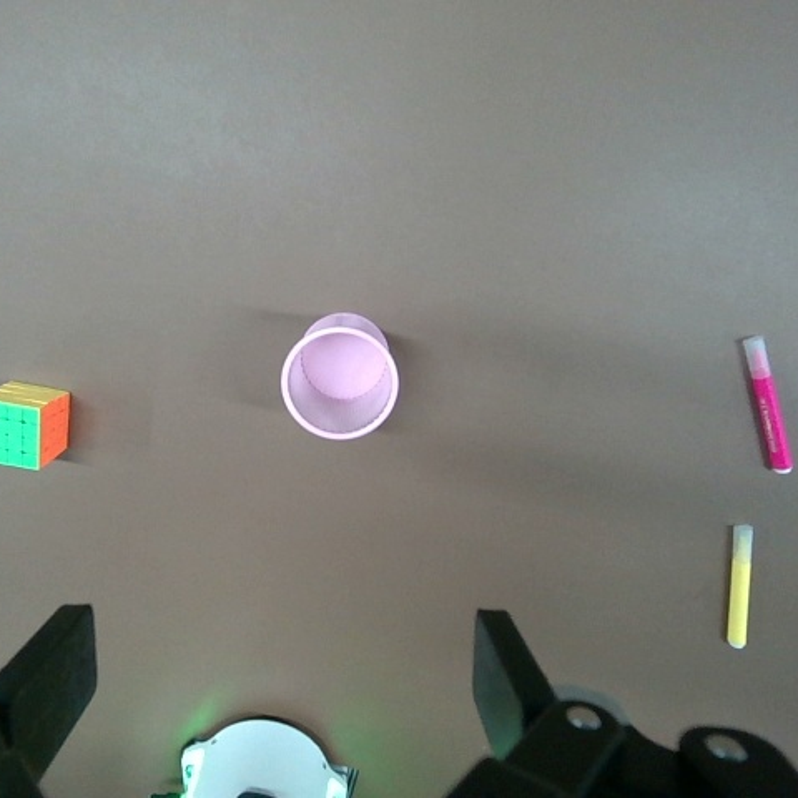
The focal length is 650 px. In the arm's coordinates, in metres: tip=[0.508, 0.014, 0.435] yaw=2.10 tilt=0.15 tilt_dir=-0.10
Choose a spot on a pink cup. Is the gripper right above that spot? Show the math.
Pink cup: at (339, 378)
Going straight down, the gripper lands at: (357, 374)
Offset right in the picture ≈ -0.015 m
Offset up in the picture ≈ -0.004 m
Picture right, in the arm's axes = (cos(yaw), sin(yaw)) = (cos(2.10), sin(2.10)) = (-0.505, 0.863)
Picture up, in the arm's axes = (-sin(yaw), cos(yaw)) = (-0.863, -0.505)
Move = offset right × picture right + offset up × picture up = -0.015 × (-0.505, 0.863) + (-0.004) × (-0.863, -0.505) = (0.011, -0.011) m
New position = tip + move = (0.508, 0.014) + (0.011, -0.011) = (0.519, 0.003) m
Length of the move = √(0.011² + (-0.011)²) = 0.016 m
Lined up (within 0.02 m)? 0.016 < 0.02, so yes
